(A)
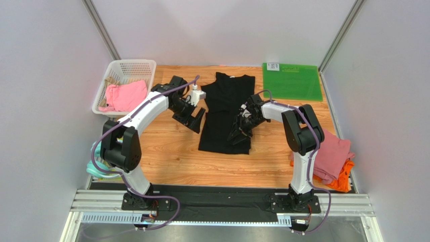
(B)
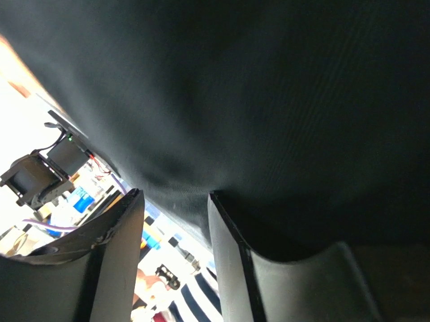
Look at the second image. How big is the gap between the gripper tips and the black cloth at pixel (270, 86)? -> It's 8 centimetres.
